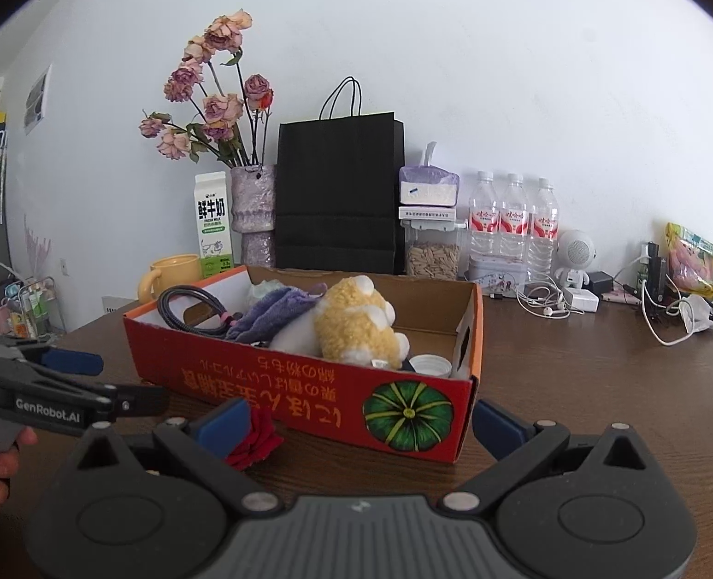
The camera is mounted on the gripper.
<question>Can you tell me which is farther away, the spot at pixel (x=526, y=433) or the flower located at (x=256, y=441)?</question>
<answer>flower located at (x=256, y=441)</answer>
<question>Less than 10 cm from the camera: is that where the plush toy located at (x=357, y=319) is? True or false?</question>
<answer>False.</answer>
<question>What is the true 3D distance from the plush toy located at (x=357, y=319) to the spot at pixel (x=76, y=334)? Use centimetres.</question>
<answer>50</answer>
<question>Find which of the spot at pixel (x=76, y=334) and the box located at (x=315, y=393) lies farther from the camera.</question>
<answer>spot at pixel (x=76, y=334)</answer>
